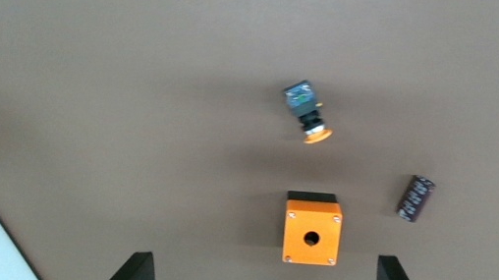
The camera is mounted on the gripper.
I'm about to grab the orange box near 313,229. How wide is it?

7.6 cm

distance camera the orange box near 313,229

50.0 cm

